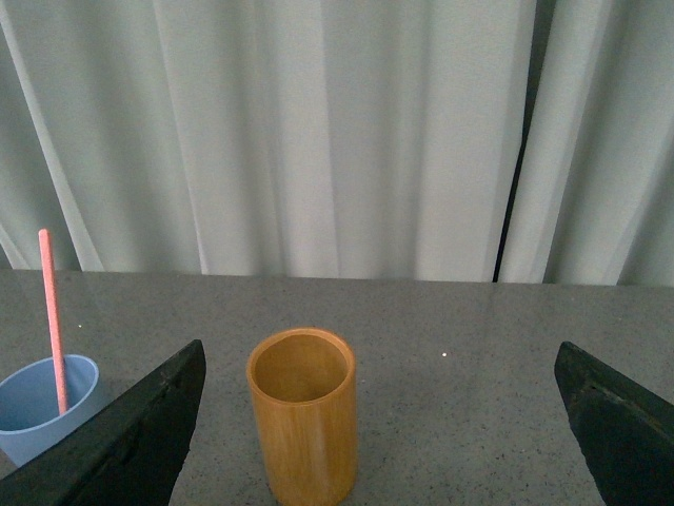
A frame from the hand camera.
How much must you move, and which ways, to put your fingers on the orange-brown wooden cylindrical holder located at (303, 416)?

1.2 inches left, 6.4 inches down and 4.5 inches forward

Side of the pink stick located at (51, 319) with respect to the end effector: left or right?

left

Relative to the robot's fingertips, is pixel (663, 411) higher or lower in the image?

lower

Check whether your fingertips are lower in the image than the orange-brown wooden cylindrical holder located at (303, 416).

no

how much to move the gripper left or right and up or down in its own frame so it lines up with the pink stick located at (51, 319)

9.7 inches left and 5.8 inches down

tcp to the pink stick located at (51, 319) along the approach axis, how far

7.8 inches

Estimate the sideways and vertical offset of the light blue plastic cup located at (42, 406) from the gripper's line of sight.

10.5 inches left and 8.9 inches down

